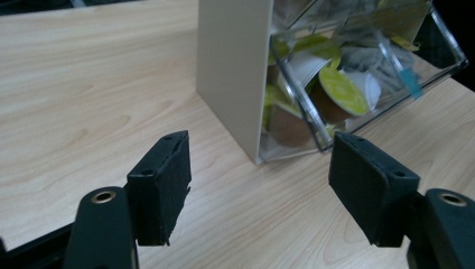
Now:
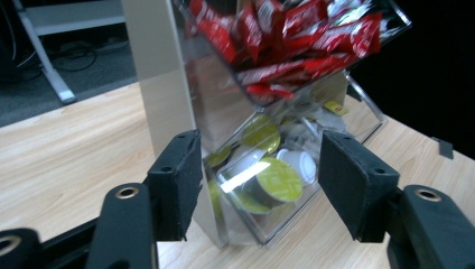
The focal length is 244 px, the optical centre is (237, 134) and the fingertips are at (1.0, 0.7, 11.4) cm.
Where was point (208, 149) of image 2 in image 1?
[278, 26]
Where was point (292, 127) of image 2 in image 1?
[356, 50]
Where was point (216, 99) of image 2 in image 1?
out of view
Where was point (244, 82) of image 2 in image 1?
out of view
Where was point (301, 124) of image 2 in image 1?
[367, 48]
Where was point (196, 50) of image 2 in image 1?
out of view
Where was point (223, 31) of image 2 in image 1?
out of view
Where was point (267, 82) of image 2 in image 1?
out of view
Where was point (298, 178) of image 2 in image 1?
[363, 97]
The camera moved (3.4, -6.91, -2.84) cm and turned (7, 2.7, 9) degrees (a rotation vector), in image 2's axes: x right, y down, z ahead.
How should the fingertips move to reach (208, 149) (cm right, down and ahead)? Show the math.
In image 1: (278, 26)
Lens distortion: small
Corrected for the turn = (278, 26) rotated by (-7, -2.7, -9) degrees = (250, 56)
Parallax in y = 56 - 149 = -93 px
Pixels from centre = 56 - 134 = -78 px
Depth = (focal length * move down - pixels from centre * move ahead) / parallax = (244 * (-6.91) - (-78) * (-2.84)) / (-93) = (-1686.04 - 221.52) / (-93) = -1907.56 / (-93) = 20.5 cm
Right of the camera = (x - centre x) * depth / focal length = (208 - 237) * 20.5 / 244 = -2.4 cm
Down from the camera = (y - centre y) * depth / focal length = (149 - 134) * 20.5 / 244 = 1.3 cm
From the fingertips = (right, down, depth) - fingertips = (-2.4, 1.3, 20.5) - (1.0, 0.7, 11.4) = (-3.4, 0.6, 9.1) cm
Between the fingers? no
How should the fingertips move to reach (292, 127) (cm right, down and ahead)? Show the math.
In image 1: (356, 50)
Lens distortion: small
Corrected for the turn = (356, 50) rotated by (-7, -2.7, -9) degrees = (327, 68)
Parallax in y = 68 - 127 = -59 px
Pixels from centre = 68 - 134 = -66 px
Depth = (focal length * move down - pixels from centre * move ahead) / parallax = (244 * (-6.91) - (-66) * (-2.84)) / (-59) = (-1686.04 - 187.44) / (-59) = -1873.48 / (-59) = 31.8 cm
Right of the camera = (x - centre x) * depth / focal length = (292 - 237) * 31.8 / 244 = 7.2 cm
Down from the camera = (y - centre y) * depth / focal length = (127 - 134) * 31.8 / 244 = -0.9 cm
From the fingertips = (right, down, depth) - fingertips = (7.2, -0.9, 31.8) - (1.0, 0.7, 11.4) = (6.2, -1.6, 20.4) cm
Between the fingers? no
